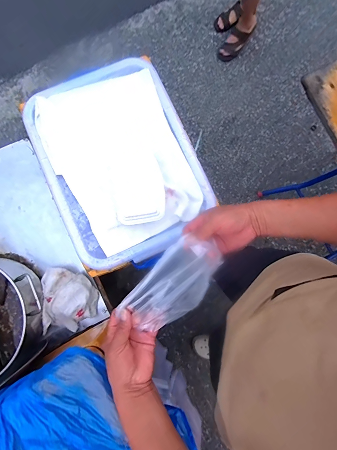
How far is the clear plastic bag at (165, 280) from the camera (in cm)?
46.6
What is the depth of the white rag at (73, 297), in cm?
75.7
